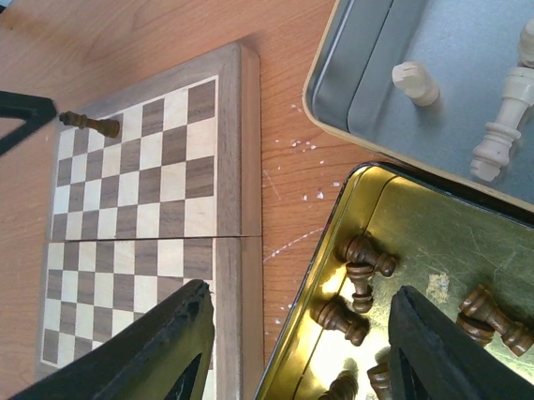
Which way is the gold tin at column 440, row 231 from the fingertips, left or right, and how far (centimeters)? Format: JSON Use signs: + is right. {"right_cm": 7}
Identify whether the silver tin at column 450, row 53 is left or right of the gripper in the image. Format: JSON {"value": "right"}
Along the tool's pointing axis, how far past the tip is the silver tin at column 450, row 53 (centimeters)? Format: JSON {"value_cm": 15}
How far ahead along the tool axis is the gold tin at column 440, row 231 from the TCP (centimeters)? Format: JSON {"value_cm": 9}
